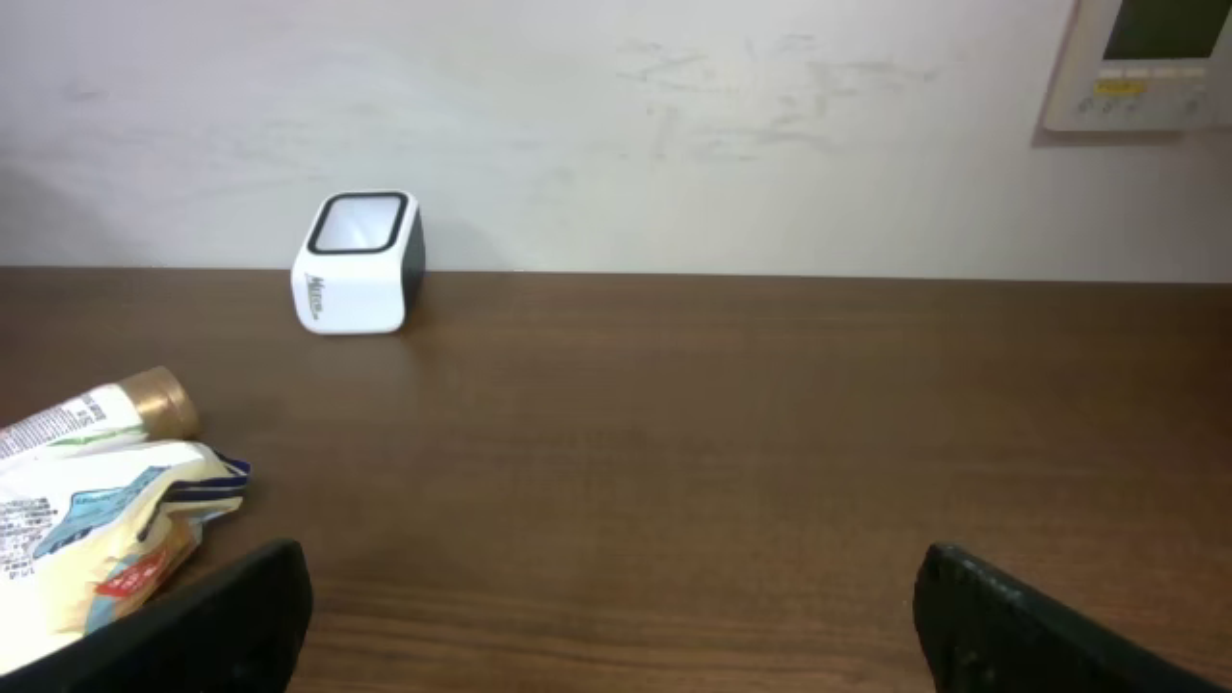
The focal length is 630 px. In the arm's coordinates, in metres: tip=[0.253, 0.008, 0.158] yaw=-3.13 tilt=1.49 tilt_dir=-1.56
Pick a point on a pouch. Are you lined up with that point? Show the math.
Pouch: at (106, 524)
Where the gripper would land if lowered straight down: below the image
Gap right in the image ≈ -0.207 m
Gap up in the image ≈ 0.116 m
Image right, in the arm's axes = (cos(yaw), sin(yaw)) = (cos(-3.13), sin(-3.13)) = (-1.000, -0.012)
Image up, in the arm's axes = (-sin(yaw), cos(yaw)) = (0.012, -1.000)
Move = gap right * image right + gap up * image up = -0.207 * (-1.000, -0.012) + 0.116 * (0.012, -1.000) = (0.208, -0.114) m
Goal = tip + move = (0.253, 0.008) + (0.208, -0.114) = (0.461, -0.106) m
Distance to move = sqrt(0.208^2 + (-0.114)^2) = 0.237 m
Lined up (within 0.02 m)? 0.237 >= 0.02, so no
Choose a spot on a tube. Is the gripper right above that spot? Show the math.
Tube: at (97, 412)
Where the gripper would land if lowered straight down: below the image
Gap right in the image ≈ -0.299 m
Gap up in the image ≈ 0.224 m
Image right, in the arm's axes = (cos(yaw), sin(yaw)) = (cos(-3.13), sin(-3.13)) = (-1.000, -0.012)
Image up, in the arm's axes = (-sin(yaw), cos(yaw)) = (0.012, -1.000)
Move = gap right * image right + gap up * image up = -0.299 * (-1.000, -0.012) + 0.224 * (0.012, -1.000) = (0.302, -0.220) m
Goal = tip + move = (0.253, 0.008) + (0.302, -0.220) = (0.555, -0.212) m
Distance to move = sqrt(0.302^2 + (-0.220)^2) = 0.374 m
Lined up (within 0.02 m)? 0.374 >= 0.02, so no
